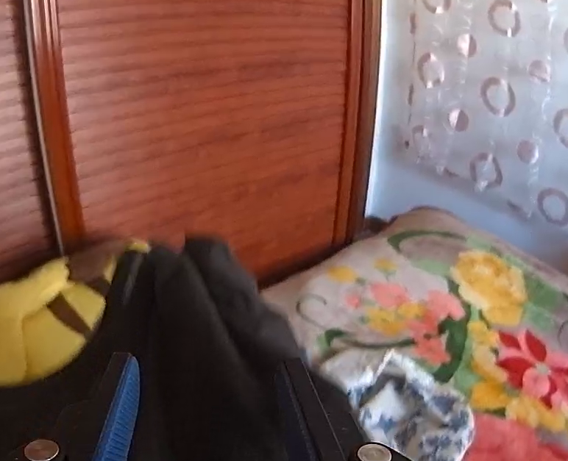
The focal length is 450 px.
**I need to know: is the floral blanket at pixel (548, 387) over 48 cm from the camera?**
yes

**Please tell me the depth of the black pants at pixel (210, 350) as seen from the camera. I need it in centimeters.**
about 14.4 cm

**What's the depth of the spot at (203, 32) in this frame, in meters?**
about 0.683 m

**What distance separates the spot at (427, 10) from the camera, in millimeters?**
about 1685 mm

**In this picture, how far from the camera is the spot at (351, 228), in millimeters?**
about 1219 mm

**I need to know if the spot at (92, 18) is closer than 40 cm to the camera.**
no

